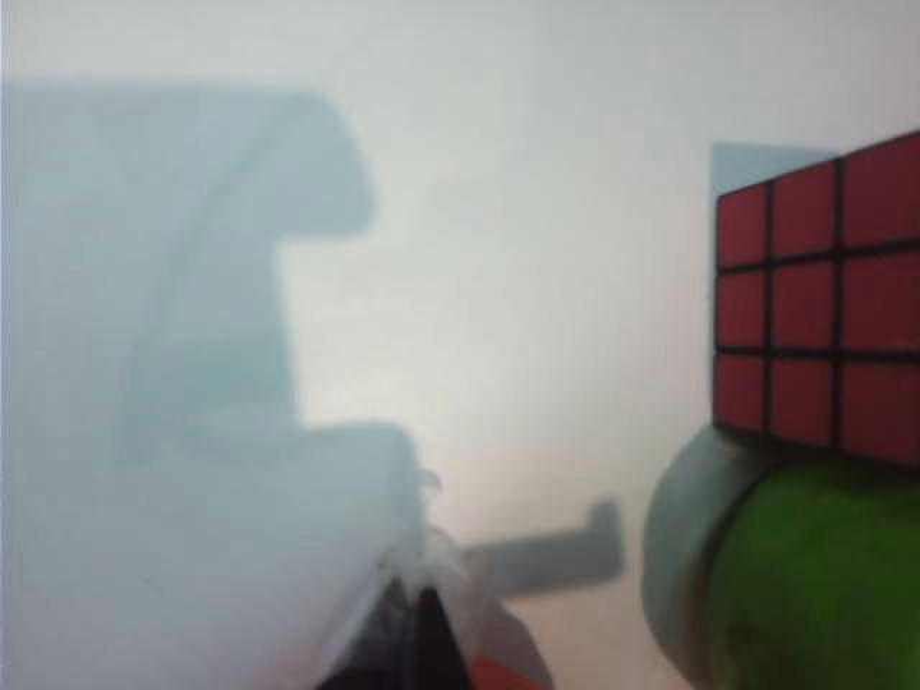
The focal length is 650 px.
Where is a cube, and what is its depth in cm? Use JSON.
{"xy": [802, 286], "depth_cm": 13.2}
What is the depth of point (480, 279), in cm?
14.4
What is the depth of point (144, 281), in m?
0.127
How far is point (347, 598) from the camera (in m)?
0.139
